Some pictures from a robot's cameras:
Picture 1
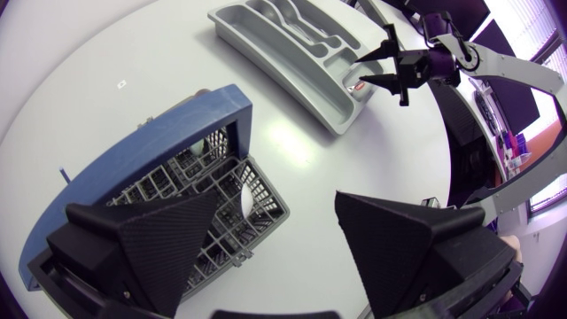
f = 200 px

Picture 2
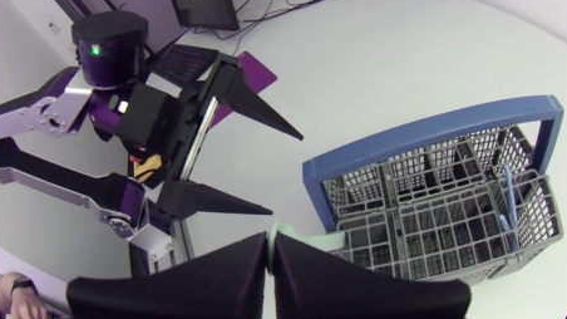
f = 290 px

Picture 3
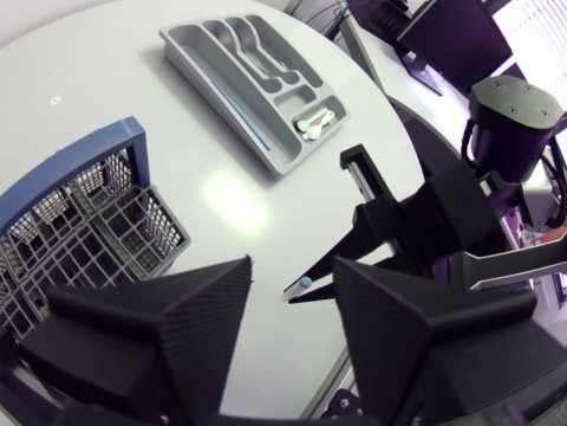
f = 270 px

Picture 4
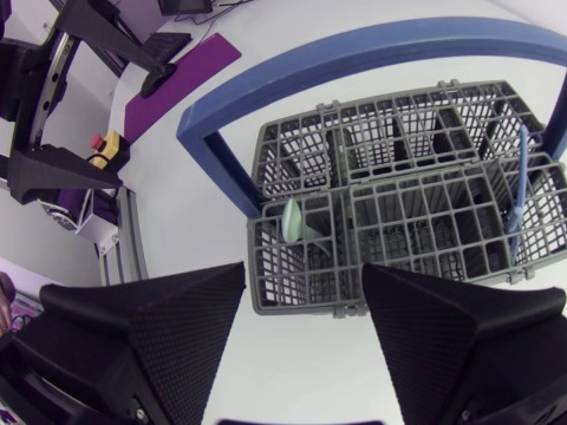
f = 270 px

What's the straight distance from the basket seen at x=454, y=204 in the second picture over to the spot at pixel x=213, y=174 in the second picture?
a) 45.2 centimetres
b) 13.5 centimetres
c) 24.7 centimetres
a
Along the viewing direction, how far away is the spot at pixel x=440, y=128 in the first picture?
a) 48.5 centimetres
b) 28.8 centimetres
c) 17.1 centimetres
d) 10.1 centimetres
a
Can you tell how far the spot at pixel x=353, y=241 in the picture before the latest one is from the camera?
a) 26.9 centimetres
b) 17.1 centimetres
b
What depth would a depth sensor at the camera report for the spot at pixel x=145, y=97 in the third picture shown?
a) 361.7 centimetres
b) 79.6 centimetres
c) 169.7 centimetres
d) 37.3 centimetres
d
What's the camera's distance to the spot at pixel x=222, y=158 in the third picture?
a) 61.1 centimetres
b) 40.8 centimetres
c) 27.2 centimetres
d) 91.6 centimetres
b
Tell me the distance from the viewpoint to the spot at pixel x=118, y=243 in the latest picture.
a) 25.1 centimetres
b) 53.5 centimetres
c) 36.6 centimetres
c
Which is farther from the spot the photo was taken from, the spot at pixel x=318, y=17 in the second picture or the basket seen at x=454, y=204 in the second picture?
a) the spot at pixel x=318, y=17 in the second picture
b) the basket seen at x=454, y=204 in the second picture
a
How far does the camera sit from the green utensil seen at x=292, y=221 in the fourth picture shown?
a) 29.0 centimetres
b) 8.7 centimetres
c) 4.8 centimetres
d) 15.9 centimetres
d
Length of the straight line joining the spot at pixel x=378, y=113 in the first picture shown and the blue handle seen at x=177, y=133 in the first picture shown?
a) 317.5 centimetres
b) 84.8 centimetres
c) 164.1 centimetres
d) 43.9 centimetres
d
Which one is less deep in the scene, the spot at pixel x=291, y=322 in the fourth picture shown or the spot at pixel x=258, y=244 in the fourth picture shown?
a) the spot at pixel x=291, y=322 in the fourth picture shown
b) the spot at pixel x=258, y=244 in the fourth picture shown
b
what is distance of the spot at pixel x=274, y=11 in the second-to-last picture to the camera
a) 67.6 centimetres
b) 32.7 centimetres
a
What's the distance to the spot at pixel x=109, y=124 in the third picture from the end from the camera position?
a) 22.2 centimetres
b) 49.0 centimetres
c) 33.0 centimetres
a
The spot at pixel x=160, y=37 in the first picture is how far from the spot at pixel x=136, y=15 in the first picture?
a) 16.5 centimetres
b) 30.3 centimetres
a
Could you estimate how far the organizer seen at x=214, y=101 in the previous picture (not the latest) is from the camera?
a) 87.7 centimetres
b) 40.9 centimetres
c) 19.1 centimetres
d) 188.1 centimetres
b
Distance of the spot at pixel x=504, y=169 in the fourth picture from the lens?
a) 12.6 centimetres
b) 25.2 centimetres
a
